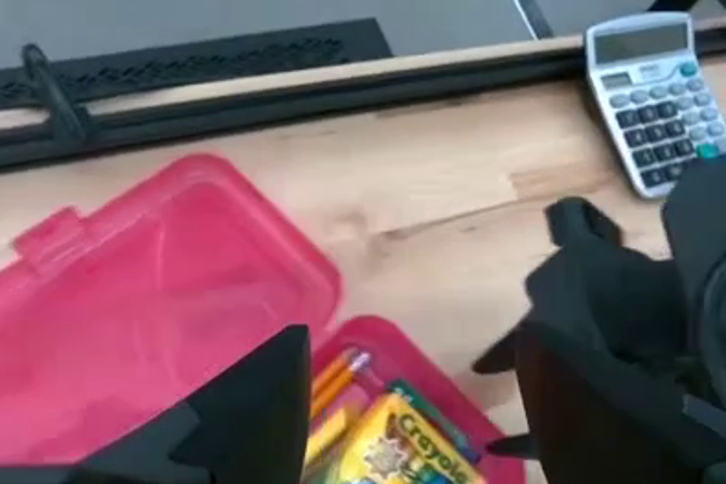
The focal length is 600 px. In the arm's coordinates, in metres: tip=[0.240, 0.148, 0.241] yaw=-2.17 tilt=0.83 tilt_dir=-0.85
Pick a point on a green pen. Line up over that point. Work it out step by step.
Green pen: at (397, 387)
Spot straight below the gripper: (259, 469)
Gap right in the picture ≈ 0.077 m
Gap up in the picture ≈ 0.047 m
Picture right, in the arm's axes = (cos(yaw), sin(yaw)) = (cos(-2.17), sin(-2.17)) = (-0.564, -0.826)
Picture up, in the arm's axes = (-sin(yaw), cos(yaw)) = (0.826, -0.564)
Move = gap right × picture right + gap up × picture up = 0.077 × (-0.564, -0.826) + 0.047 × (0.826, -0.564) = (-0.005, -0.090) m
Target = tip + move = (0.240, 0.148) + (-0.005, -0.090) = (0.235, 0.058) m
Distance to move = √((-0.005)² + (-0.090)²) = 0.090 m
Lined up to begin with (within 0.02 m)? 0.090 ≥ 0.02, so no
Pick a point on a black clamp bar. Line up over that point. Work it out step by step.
Black clamp bar: at (70, 122)
Spot straight below the gripper: (259, 469)
Gap right in the picture ≈ -0.131 m
Gap up in the picture ≈ 0.196 m
Picture right, in the arm's axes = (cos(yaw), sin(yaw)) = (cos(-2.17), sin(-2.17)) = (-0.564, -0.826)
Picture up, in the arm's axes = (-sin(yaw), cos(yaw)) = (0.826, -0.564)
Move = gap right × picture right + gap up × picture up = -0.131 × (-0.564, -0.826) + 0.196 × (0.826, -0.564) = (0.236, -0.002) m
Target = tip + move = (0.240, 0.148) + (0.236, -0.002) = (0.476, 0.146) m
Distance to move = √(0.236² + (-0.002)²) = 0.236 m
Lined up to begin with (within 0.02 m)? 0.236 ≥ 0.02, so no
